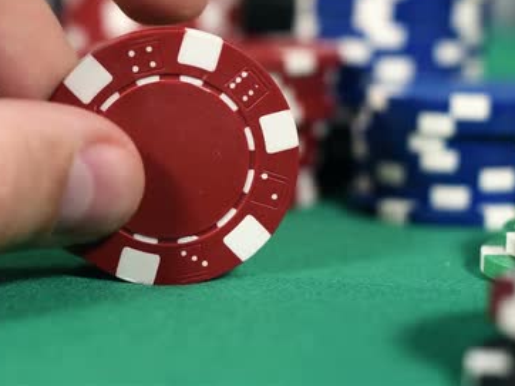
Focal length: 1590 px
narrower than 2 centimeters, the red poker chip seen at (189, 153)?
no

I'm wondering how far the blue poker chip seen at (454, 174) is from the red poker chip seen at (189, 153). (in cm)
8.0 centimeters

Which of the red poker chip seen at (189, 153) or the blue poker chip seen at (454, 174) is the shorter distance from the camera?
the red poker chip

